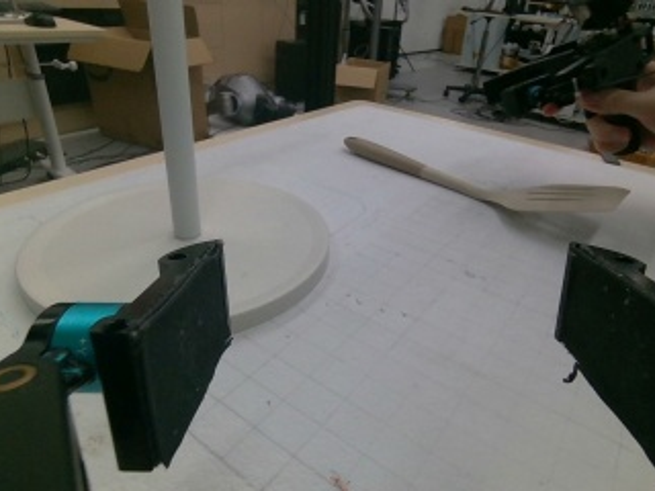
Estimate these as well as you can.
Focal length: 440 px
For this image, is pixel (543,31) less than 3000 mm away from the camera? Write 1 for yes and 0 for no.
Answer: 0
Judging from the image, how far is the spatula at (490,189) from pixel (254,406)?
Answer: about 357 mm
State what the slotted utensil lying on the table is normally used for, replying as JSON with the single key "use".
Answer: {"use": "flipping and lifting food while cooking"}
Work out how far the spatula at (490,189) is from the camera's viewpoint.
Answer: about 467 mm
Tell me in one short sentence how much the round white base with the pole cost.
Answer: The photo doesn't show what it cost, so I can't tell.
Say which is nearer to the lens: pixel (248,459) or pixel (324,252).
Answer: pixel (248,459)
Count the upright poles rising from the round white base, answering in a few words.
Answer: Just one pole
